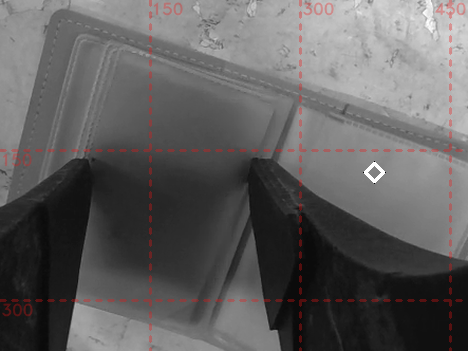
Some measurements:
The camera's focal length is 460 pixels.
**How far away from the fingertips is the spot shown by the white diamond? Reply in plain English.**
The gap is 0.068 m.

